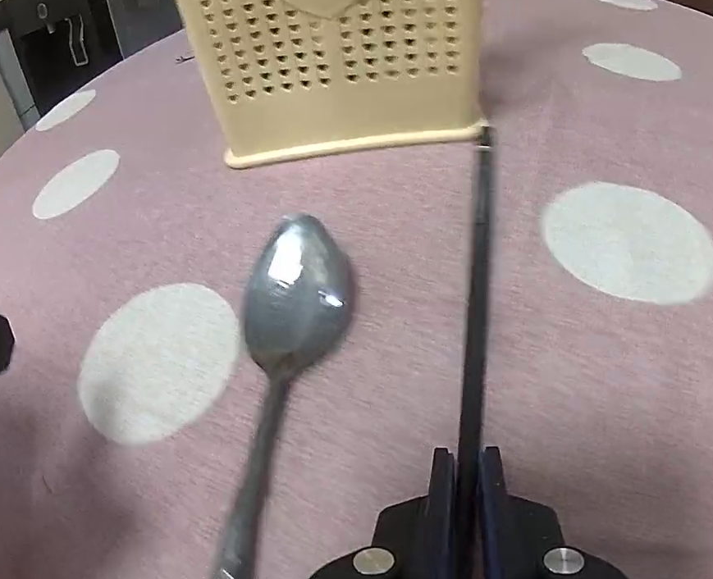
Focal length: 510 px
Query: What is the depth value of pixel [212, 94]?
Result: 22.2 cm
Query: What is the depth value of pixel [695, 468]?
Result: 10.8 cm
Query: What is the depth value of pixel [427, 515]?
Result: 8.8 cm
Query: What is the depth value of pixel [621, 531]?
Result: 10.2 cm
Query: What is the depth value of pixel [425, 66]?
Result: 20.7 cm
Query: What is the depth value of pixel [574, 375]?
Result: 13.6 cm
